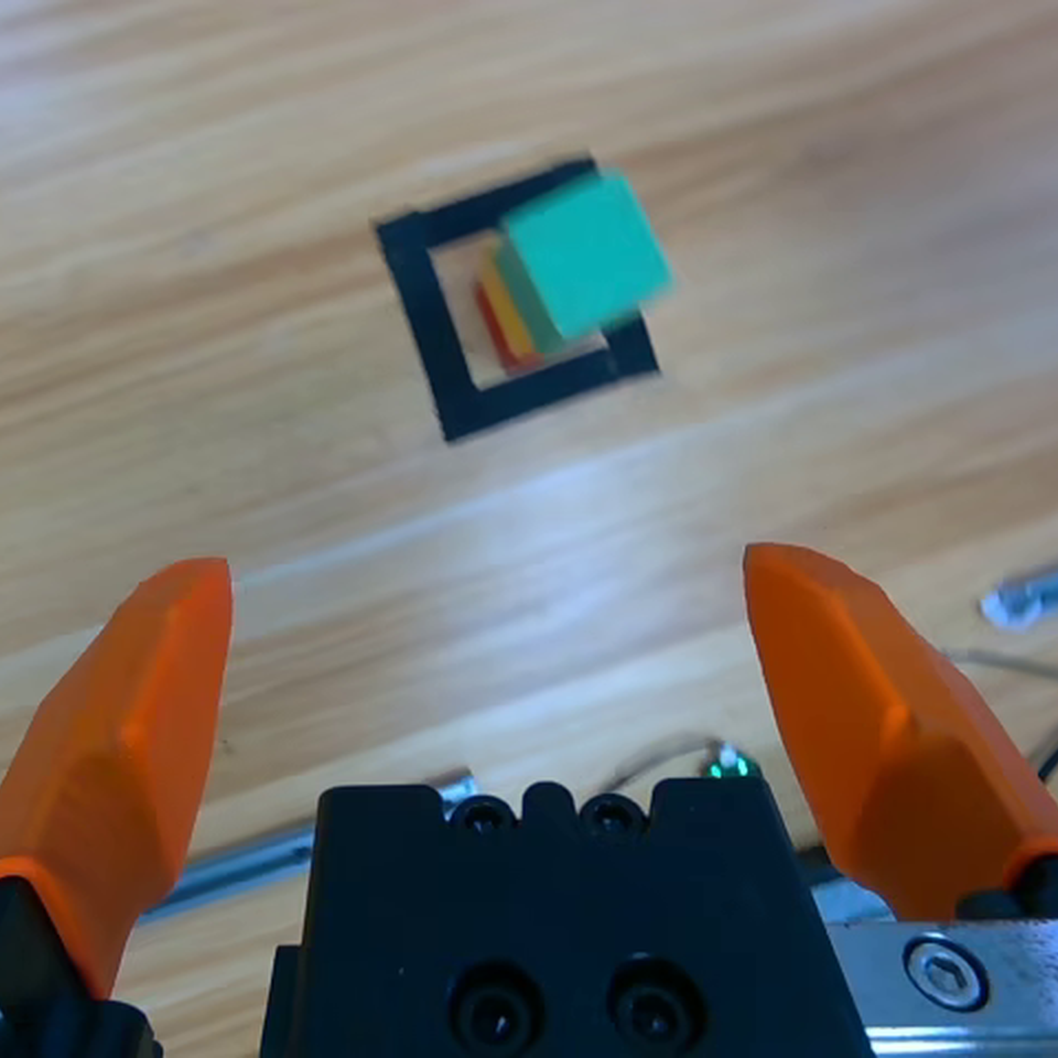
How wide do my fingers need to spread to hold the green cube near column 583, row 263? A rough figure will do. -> 5 cm.
